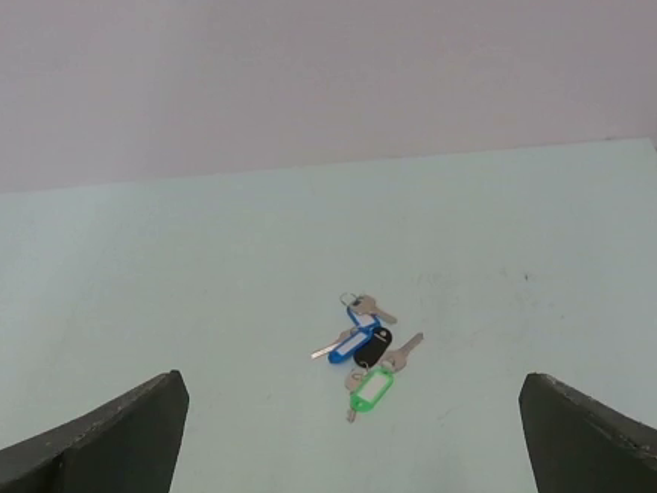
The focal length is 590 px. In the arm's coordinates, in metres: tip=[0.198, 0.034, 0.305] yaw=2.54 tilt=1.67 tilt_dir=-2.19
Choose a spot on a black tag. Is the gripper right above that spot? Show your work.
Black tag: at (371, 352)
Going straight down, the gripper lands: below the picture
Gap right in the picture ≈ -0.034 m
Gap up in the picture ≈ 0.259 m
Picture right, in the arm's axes = (cos(yaw), sin(yaw)) = (cos(2.54), sin(2.54)) = (-0.824, 0.566)
Picture up, in the arm's axes = (-sin(yaw), cos(yaw)) = (-0.566, -0.824)
Move = gap right × picture right + gap up × picture up = -0.034 × (-0.824, 0.566) + 0.259 × (-0.566, -0.824) = (-0.119, -0.233) m
Goal = tip + move = (0.198, 0.034) + (-0.119, -0.233) = (0.079, -0.199) m
Length of the move = √((-0.119)² + (-0.233)²) = 0.262 m
Lined up (within 0.02 m)? 0.262 ≥ 0.02, so no
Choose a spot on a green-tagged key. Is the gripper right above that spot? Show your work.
Green-tagged key: at (377, 382)
Going straight down, the gripper lands: below the picture
Gap right in the picture ≈ -0.030 m
Gap up in the picture ≈ 0.228 m
Picture right, in the arm's axes = (cos(yaw), sin(yaw)) = (cos(2.54), sin(2.54)) = (-0.824, 0.566)
Picture up, in the arm's axes = (-sin(yaw), cos(yaw)) = (-0.566, -0.824)
Move = gap right × picture right + gap up × picture up = -0.030 × (-0.824, 0.566) + 0.228 × (-0.566, -0.824) = (-0.104, -0.205) m
Goal = tip + move = (0.198, 0.034) + (-0.104, -0.205) = (0.094, -0.171) m
Length of the move = √((-0.104)² + (-0.205)²) = 0.230 m
Lined up (within 0.02 m)? 0.230 ≥ 0.02, so no
